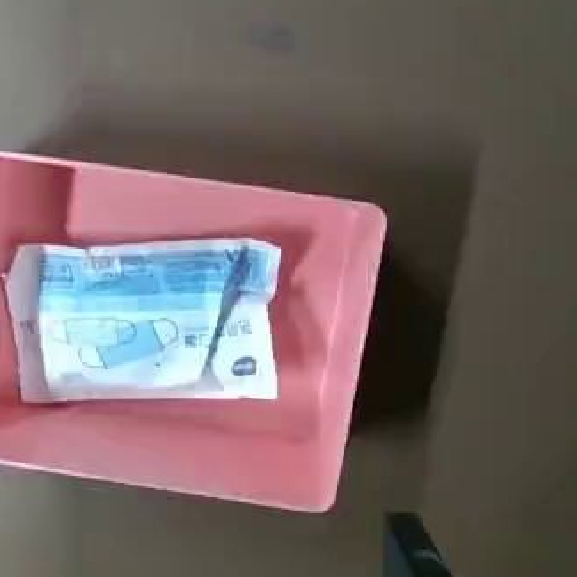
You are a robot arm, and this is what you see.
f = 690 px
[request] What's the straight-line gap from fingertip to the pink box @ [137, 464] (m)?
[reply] Estimated at 0.415 metres.
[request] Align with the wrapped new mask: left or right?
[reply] From what I can see, left.
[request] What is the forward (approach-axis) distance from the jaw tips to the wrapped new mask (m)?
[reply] Something like 0.427 metres.
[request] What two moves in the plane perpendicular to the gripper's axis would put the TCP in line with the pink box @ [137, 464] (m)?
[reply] Go 0.064 metres left and 0.140 metres down.
